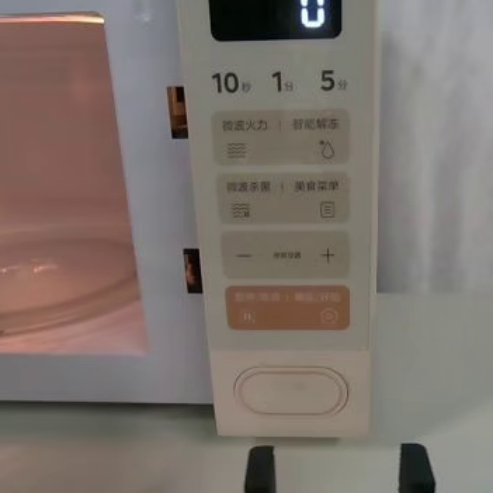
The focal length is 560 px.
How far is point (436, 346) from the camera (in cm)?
41.0
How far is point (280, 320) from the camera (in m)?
0.27
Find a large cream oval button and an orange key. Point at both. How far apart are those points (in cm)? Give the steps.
Large cream oval button: pixel (292, 392), depth ≈ 28.1 cm
Orange key: pixel (290, 306), depth ≈ 26.4 cm
Gap across the image ≈ 4.4 cm
Depth gap = 28.1 - 26.4 = 1.7 cm
Straight-line distance = sqrt(gap across the image^2 + depth gap^2) = sqrt(4.4^2 + 1.7^2) = 4.7 cm
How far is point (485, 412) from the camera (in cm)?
33.3
